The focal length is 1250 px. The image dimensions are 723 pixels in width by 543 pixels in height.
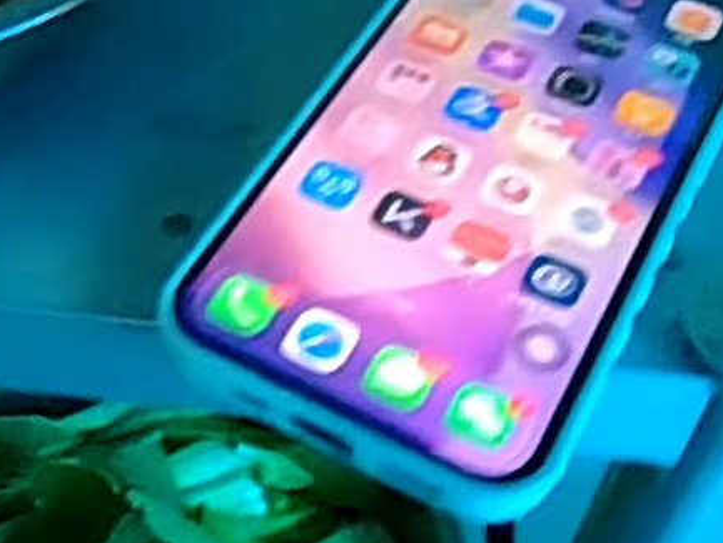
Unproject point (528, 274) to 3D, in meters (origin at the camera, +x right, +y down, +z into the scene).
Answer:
(0.030, 0.001, 0.225)

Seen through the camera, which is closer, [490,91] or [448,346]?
[448,346]

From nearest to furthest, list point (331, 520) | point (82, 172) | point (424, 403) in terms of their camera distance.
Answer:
point (424, 403) → point (82, 172) → point (331, 520)

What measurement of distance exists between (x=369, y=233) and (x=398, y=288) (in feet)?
0.044

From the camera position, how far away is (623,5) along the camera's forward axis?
10.73 inches

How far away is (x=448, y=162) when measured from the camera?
9.44 inches

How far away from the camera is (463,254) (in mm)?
226

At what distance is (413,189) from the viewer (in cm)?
23.5

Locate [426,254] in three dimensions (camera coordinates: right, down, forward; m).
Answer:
(0.012, -0.003, 0.226)

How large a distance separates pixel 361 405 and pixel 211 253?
0.040 meters

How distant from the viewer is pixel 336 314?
0.216 m

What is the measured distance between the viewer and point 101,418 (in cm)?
53.9

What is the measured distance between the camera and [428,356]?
0.694ft

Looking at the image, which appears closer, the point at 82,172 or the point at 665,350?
the point at 665,350

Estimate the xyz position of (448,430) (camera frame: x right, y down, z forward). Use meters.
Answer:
(0.014, 0.026, 0.204)

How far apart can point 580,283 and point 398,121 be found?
5.0 cm

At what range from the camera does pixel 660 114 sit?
253 millimetres

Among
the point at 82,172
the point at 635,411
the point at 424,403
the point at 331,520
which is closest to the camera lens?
the point at 424,403

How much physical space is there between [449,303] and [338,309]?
0.065ft

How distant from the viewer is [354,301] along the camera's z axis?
0.714ft

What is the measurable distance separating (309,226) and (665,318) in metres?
0.067

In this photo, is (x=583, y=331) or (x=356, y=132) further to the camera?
(x=356, y=132)

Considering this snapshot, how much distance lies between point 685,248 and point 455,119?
5.1 centimetres
